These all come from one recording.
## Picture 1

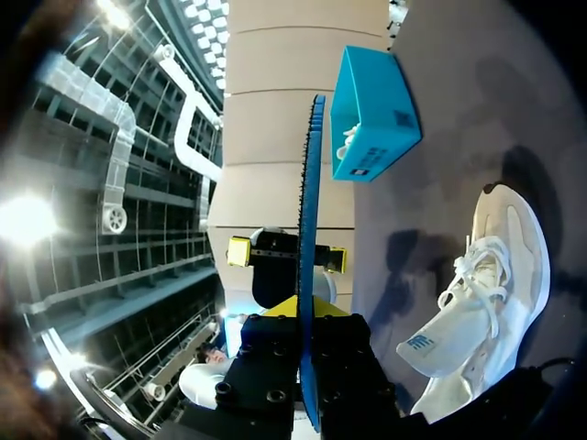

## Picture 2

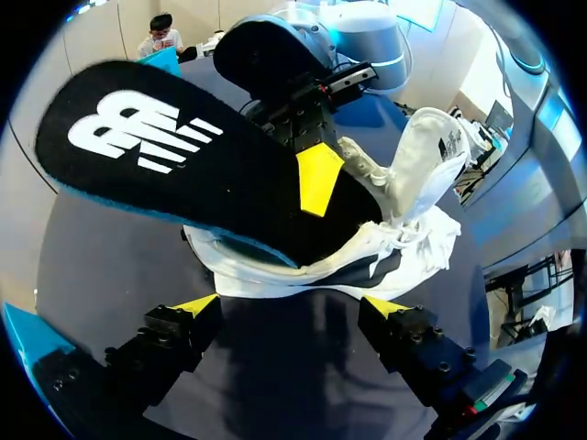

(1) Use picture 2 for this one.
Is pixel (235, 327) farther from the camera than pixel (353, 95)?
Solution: Yes.
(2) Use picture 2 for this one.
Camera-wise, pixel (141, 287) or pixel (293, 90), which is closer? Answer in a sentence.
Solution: Looking at pixel (141, 287) and pixel (293, 90), what sits nearer the lens is pixel (293, 90).
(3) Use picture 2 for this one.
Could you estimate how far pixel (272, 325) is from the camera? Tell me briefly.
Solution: Measured from the camera, pixel (272, 325) is 174 millimetres away.
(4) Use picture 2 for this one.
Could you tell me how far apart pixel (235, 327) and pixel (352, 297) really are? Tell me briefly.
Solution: The straight-line distance between pixel (235, 327) and pixel (352, 297) is 127 millimetres.
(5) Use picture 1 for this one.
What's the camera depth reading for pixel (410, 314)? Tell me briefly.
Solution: The distance between the lens and pixel (410, 314) is 364 millimetres.
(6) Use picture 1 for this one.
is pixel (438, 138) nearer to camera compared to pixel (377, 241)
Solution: Yes.
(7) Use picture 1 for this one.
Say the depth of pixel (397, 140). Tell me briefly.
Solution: Along the camera's viewing axis, pixel (397, 140) is 352 millimetres out.
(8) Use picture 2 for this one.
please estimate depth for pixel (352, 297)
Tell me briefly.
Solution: The camera's distance to pixel (352, 297) comes out to 191 millimetres.
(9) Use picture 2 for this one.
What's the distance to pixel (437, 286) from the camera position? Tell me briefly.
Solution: The distance between the lens and pixel (437, 286) is 198 millimetres.
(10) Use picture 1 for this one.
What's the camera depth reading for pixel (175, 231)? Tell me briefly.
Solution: Pixel (175, 231) has a depth from the camera of 5430 millimetres.
